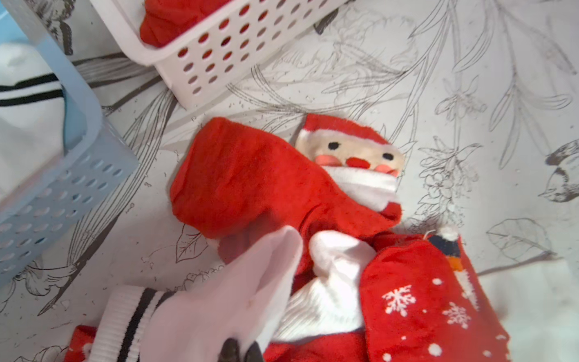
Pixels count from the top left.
camera range to the point at x=102, y=194: 8 inches
further back: the point at x=416, y=318 or the point at x=497, y=274: the point at x=497, y=274
the point at x=385, y=254 depth (from camera): 7 inches
the point at x=337, y=146 camera range: 8 inches
the point at x=394, y=357 depth: 7 inches
depth reading for the point at x=370, y=283: 7 inches
